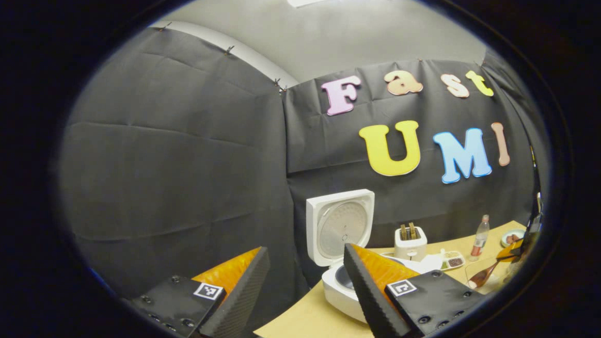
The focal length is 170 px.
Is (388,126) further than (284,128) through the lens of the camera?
No

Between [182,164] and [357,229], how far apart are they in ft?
2.265

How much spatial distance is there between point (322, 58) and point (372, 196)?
9.442 ft

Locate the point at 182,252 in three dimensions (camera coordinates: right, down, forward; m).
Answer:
(-0.453, 0.349, 0.427)

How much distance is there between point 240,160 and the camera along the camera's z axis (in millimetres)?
807

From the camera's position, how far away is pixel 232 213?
27.50 inches

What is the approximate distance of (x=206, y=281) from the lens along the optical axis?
72 mm

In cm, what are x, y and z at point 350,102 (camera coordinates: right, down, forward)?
(33.1, -50.7, 98.0)

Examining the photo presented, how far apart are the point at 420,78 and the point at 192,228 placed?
5.230ft

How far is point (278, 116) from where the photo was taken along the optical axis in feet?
3.843

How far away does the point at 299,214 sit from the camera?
1.044 m

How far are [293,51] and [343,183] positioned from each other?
261.6cm

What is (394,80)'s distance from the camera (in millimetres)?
837

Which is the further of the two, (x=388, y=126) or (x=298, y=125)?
(x=298, y=125)

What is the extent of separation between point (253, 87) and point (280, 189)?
31.92 inches

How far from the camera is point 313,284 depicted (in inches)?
39.35

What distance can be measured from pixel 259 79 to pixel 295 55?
1857mm

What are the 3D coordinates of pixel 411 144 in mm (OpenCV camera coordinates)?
(607, -159, 751)

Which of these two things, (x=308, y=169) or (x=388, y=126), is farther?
(x=308, y=169)

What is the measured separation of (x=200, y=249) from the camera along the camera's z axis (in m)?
0.501

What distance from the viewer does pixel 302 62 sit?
7.888 feet
